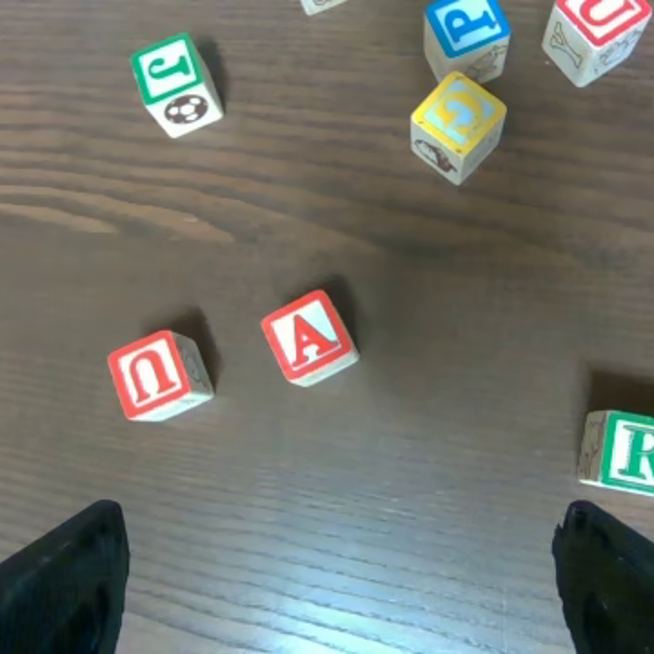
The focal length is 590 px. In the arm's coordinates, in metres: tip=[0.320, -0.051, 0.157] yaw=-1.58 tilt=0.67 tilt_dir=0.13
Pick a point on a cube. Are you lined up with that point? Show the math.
Cube: at (177, 89)
Going straight down, the gripper lands at: (375, 482)
Error right in the image ≈ -0.090 m
Error up in the image ≈ 0.176 m
Image right, in the arm's axes = (cos(yaw), sin(yaw)) = (cos(-1.58), sin(-1.58)) = (-0.009, -1.000)
Image up, in the arm's axes = (-sin(yaw), cos(yaw)) = (1.000, -0.009)
Move = error right × image right + error up × image up = -0.090 × (-0.009, -1.000) + 0.176 × (1.000, -0.009) = (0.177, 0.088) m
Goal = tip + move = (0.320, -0.051) + (0.177, 0.088) = (0.497, 0.037) m
Length of the move = √(0.177² + 0.088²) = 0.198 m
Lined up (within 0.02 m)? 0.198 ≥ 0.02, so no
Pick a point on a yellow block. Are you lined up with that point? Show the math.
Yellow block: at (460, 115)
Going straight down, the gripper lands at: (375, 482)
Error right in the image ≈ 0.039 m
Error up in the image ≈ 0.153 m
Image right, in the arm's axes = (cos(yaw), sin(yaw)) = (cos(-1.58), sin(-1.58)) = (-0.009, -1.000)
Image up, in the arm's axes = (-sin(yaw), cos(yaw)) = (1.000, -0.009)
Move = error right × image right + error up × image up = 0.039 × (-0.009, -1.000) + 0.153 × (1.000, -0.009) = (0.153, -0.040) m
Goal = tip + move = (0.320, -0.051) + (0.153, -0.040) = (0.473, -0.091) m
Length of the move = √(0.153² + (-0.040)²) = 0.158 m
Lined up (within 0.02 m)? 0.158 ≥ 0.02, so no
